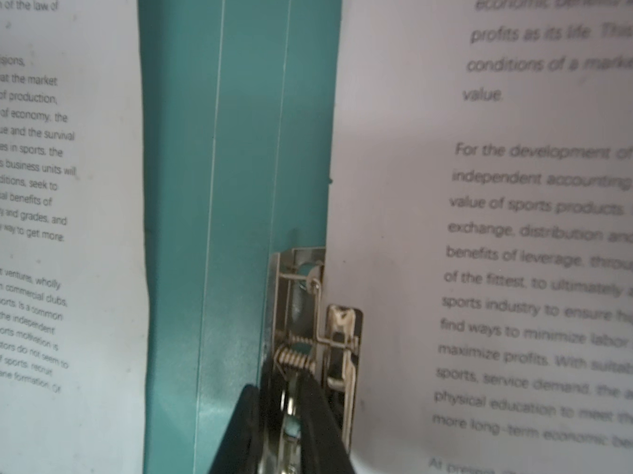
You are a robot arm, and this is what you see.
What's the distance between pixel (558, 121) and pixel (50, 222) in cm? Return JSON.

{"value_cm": 15.6}

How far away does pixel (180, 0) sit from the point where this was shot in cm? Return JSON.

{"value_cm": 8.8}

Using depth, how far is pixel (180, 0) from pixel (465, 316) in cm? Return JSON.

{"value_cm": 12.0}

